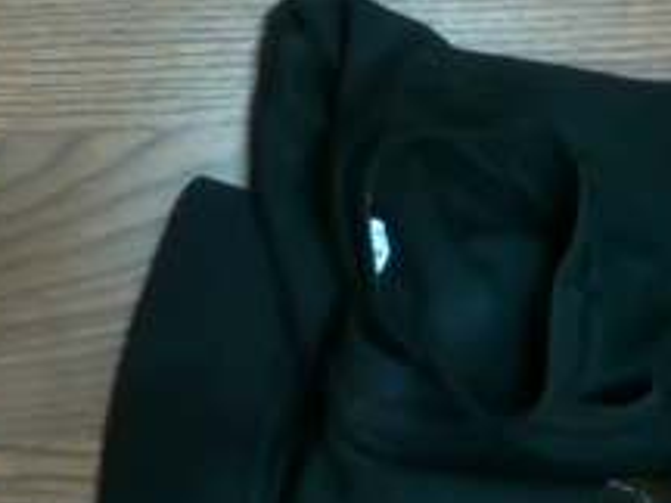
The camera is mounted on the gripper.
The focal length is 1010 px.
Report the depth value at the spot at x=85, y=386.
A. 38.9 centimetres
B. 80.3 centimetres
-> A
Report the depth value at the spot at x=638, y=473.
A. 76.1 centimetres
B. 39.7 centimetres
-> B
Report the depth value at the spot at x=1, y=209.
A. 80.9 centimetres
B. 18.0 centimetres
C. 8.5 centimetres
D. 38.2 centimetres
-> D
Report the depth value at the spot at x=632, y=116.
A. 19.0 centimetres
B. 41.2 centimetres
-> B
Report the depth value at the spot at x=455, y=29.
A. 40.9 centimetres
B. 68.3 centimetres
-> A
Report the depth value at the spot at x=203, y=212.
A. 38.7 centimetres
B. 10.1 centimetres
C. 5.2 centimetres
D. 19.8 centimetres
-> A
